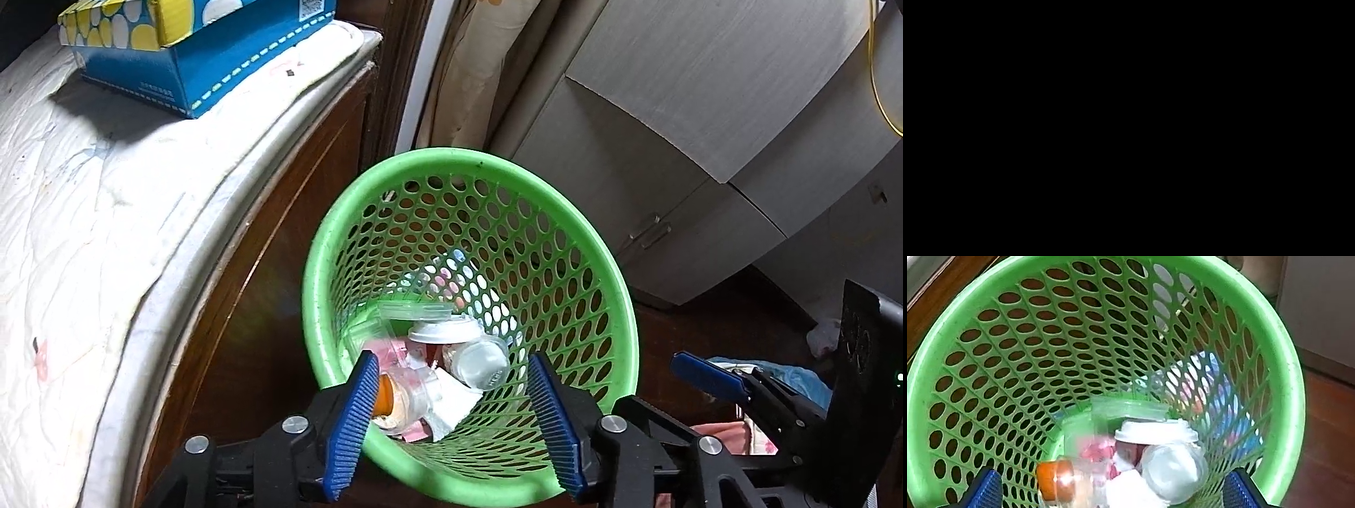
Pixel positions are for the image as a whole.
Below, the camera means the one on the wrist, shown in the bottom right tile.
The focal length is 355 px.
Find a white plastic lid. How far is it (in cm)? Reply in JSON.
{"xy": [1155, 431], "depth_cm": 37.6}
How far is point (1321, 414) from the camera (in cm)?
65.5
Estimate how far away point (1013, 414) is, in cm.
35.7
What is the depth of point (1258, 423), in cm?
22.5
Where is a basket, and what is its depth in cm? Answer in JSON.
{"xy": [971, 329], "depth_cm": 27.3}
